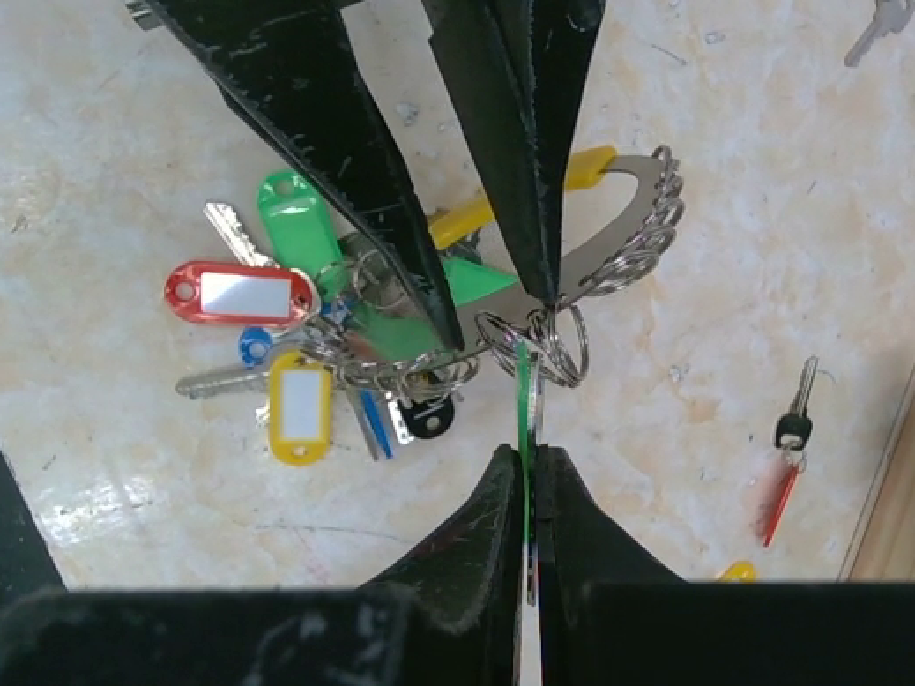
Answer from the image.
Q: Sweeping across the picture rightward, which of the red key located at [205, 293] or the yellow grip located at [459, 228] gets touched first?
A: the red key
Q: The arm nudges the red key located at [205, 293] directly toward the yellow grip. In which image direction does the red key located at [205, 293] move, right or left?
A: right
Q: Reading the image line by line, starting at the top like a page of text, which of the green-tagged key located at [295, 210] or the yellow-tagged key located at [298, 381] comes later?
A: the yellow-tagged key
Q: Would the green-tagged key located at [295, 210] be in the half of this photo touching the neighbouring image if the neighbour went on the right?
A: no
